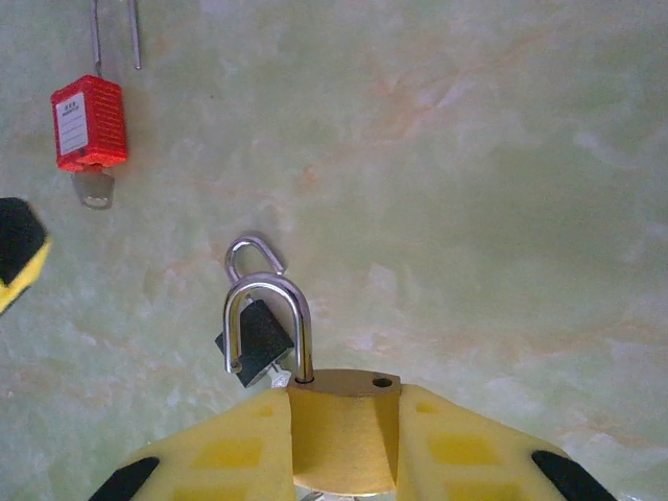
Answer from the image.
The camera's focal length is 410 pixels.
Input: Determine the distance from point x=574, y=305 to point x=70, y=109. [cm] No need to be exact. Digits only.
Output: 27
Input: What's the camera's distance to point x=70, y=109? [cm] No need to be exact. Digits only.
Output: 23
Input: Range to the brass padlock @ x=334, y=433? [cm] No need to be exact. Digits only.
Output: 8
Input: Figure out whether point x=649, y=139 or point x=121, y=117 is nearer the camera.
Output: point x=649, y=139
